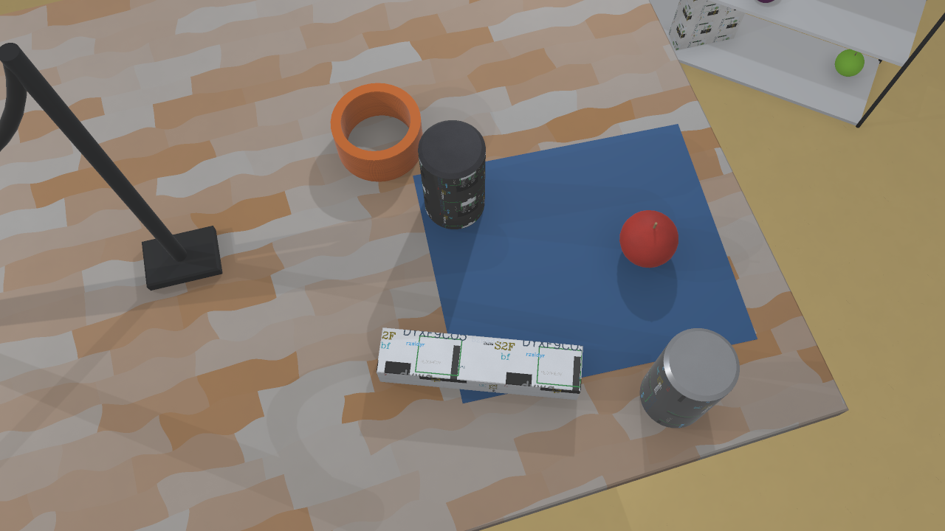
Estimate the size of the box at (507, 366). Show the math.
Real size ~ 19.8 cm
Endpoints: (378, 354), (581, 373)
Size in the image = sqrt((581 - 378)**2 + (373 - 354)**2) = 204 px
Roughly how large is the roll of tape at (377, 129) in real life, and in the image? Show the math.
Real size ~ 10.9 cm
Endpoints: (366, 84), (390, 179)
Size in the image = sqrt((390 - 366)**2 + (179 - 84)**2) = 98 px
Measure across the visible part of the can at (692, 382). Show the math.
Real size ~ 6.1 cm
Endpoints: (662, 352), (714, 404)
Size in the image = sqrt((714 - 662)**2 + (404 - 352)**2) = 74 px
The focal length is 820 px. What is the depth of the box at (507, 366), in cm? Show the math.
Depth = focal length * real size / size in the image = 820 * 19.8 / 204 = 79.6 cm
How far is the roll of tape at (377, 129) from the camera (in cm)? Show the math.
Depth = focal length * real size / size in the image = 820 * 10.9 / 98 = 91.2 cm
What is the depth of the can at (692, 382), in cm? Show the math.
Depth = focal length * real size / size in the image = 820 * 6.1 / 74 = 67.6 cm
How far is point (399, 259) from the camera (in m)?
0.885
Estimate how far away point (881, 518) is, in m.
1.679
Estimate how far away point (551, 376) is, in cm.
79.5
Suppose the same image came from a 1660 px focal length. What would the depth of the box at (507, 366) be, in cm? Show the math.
Depth = focal length * real size / size in the image = 1660 * 19.8 / 204 = 161.1 cm
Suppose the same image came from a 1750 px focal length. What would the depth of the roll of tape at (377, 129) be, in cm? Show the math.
Depth = focal length * real size / size in the image = 1750 * 10.9 / 98 = 194.6 cm
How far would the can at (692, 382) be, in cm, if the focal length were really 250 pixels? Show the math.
Depth = focal length * real size / size in the image = 250 * 6.1 / 74 = 20.6 cm
